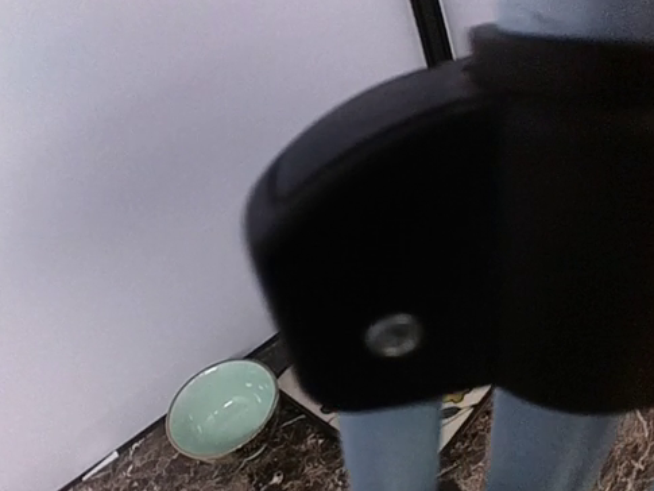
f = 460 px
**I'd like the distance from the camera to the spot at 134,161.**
Along the camera's viewing axis, the spot at 134,161 is 45.1 centimeters out.

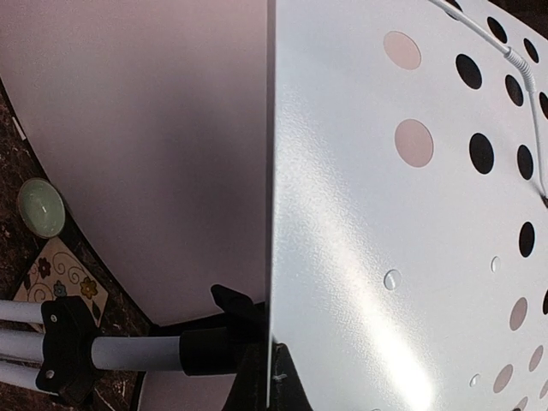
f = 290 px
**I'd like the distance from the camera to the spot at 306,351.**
Along the camera's viewing axis, the spot at 306,351 is 9.5 centimeters out.

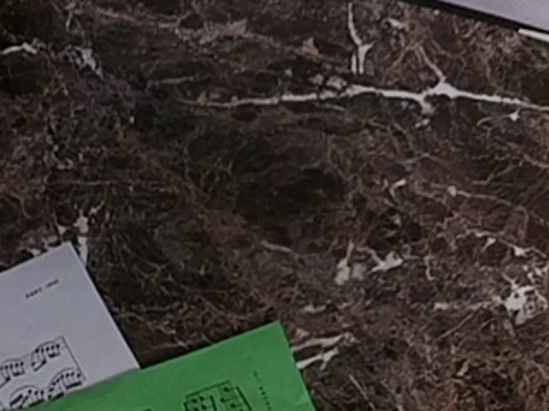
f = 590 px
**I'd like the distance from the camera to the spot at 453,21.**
Along the camera's viewing axis, the spot at 453,21 is 45.3 centimeters out.

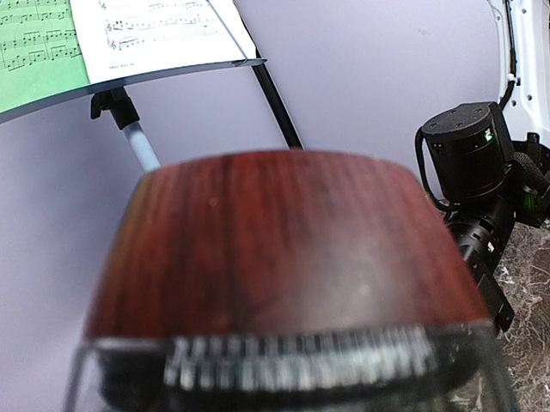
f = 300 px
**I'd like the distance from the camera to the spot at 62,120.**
Along the camera's viewing axis, the spot at 62,120 is 50.7 centimeters out.

